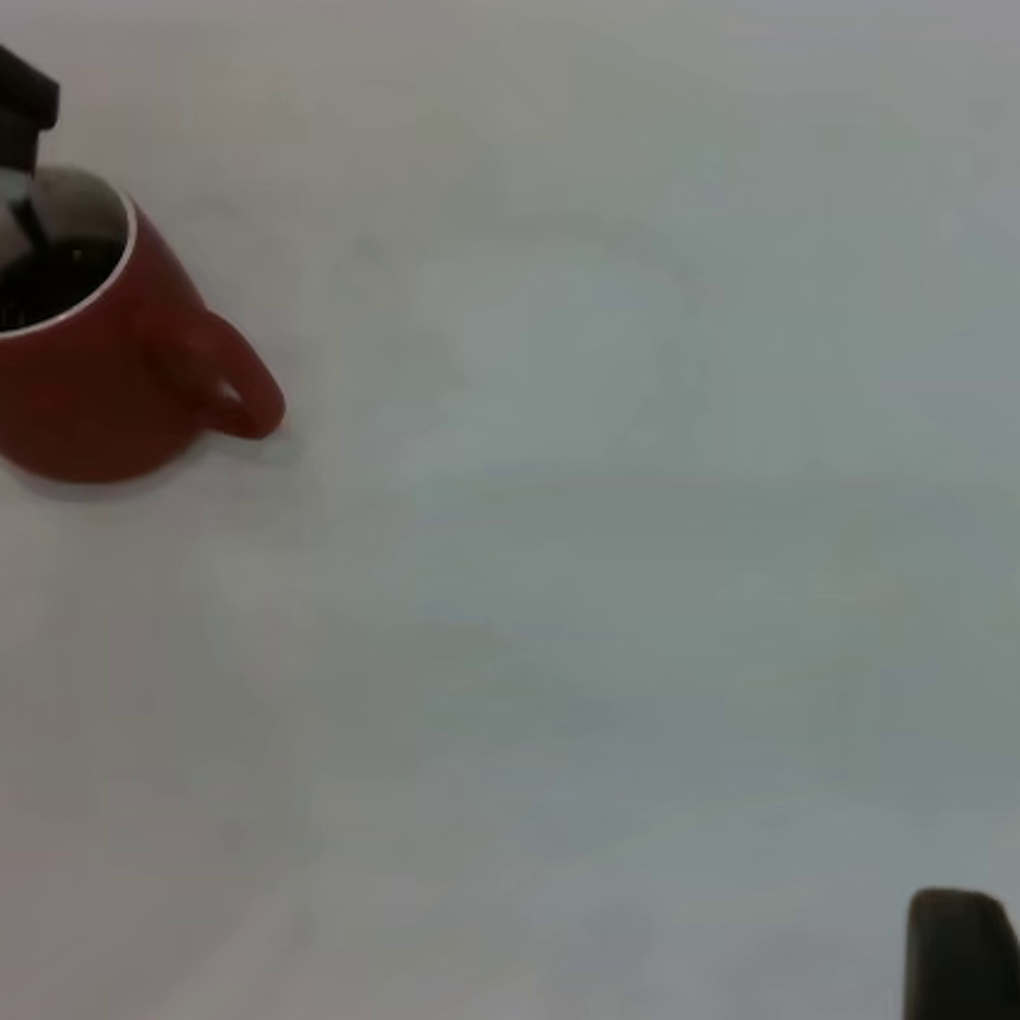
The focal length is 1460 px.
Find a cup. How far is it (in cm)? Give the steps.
Position in the image: (102, 390)
Endpoints: (119, 191), (119, 479)
Apparent size = 479 − 191 = 288 px
Real size ≈ 10.5 cm
Distance = focal length × real size ÷ apparent size = 1460 × 10.5 ÷ 288 = 53.2 cm
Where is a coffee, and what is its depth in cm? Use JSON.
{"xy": [54, 277], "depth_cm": 56.4}
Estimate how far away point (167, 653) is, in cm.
52.3
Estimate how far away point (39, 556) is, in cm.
54.1
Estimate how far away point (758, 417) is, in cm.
57.5
